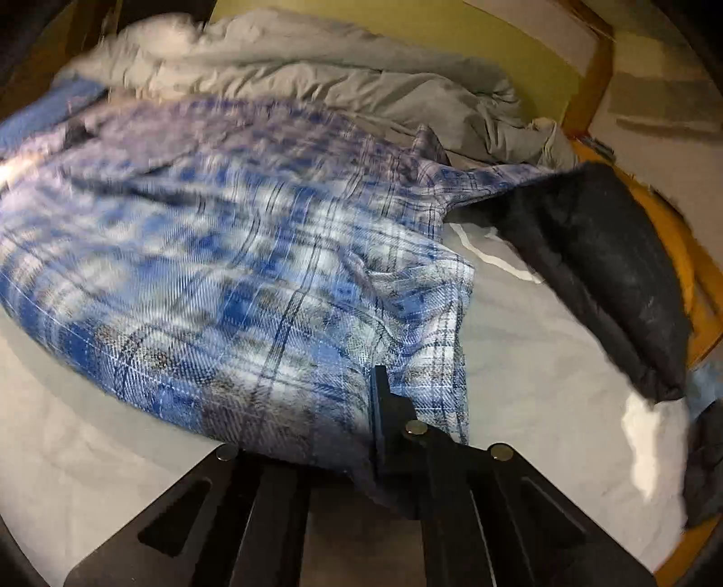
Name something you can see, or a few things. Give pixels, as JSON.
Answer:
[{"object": "dark pillow", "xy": [610, 262]}]

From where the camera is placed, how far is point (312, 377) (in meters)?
0.103

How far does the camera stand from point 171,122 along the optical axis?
29.6 cm

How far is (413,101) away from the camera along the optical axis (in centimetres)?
52.6

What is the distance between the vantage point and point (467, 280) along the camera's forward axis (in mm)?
152

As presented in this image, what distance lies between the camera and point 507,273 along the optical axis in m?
0.227

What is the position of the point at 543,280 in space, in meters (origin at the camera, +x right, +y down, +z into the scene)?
(0.183, -0.022, 0.235)

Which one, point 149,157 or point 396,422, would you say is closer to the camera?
point 396,422

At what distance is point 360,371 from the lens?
114 millimetres

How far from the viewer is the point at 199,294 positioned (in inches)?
4.28

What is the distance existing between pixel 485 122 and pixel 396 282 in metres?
0.722

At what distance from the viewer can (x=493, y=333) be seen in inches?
6.74

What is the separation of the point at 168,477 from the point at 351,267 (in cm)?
13.4

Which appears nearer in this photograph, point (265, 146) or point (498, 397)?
point (498, 397)

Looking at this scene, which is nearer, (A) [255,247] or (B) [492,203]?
(A) [255,247]

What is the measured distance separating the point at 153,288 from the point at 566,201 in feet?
1.138

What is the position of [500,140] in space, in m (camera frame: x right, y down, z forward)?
(0.391, -0.452, 0.609)

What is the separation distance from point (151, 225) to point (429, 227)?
19.8cm
